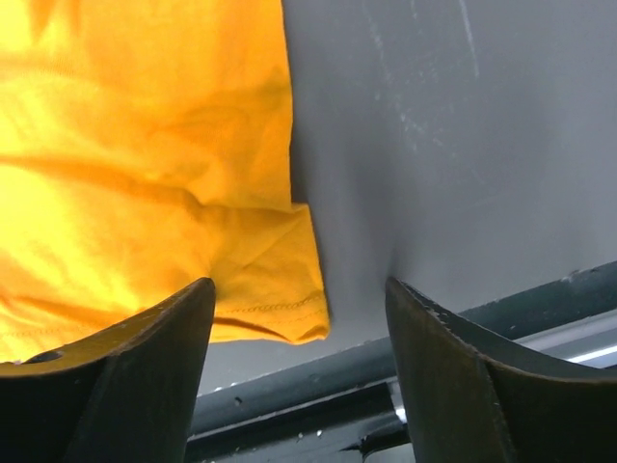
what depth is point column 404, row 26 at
115 mm

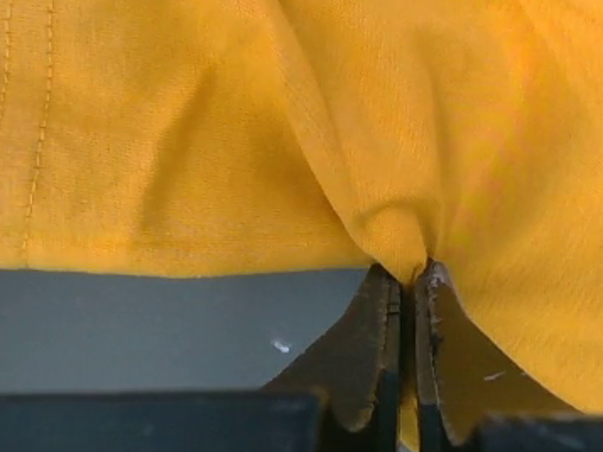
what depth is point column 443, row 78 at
135 mm

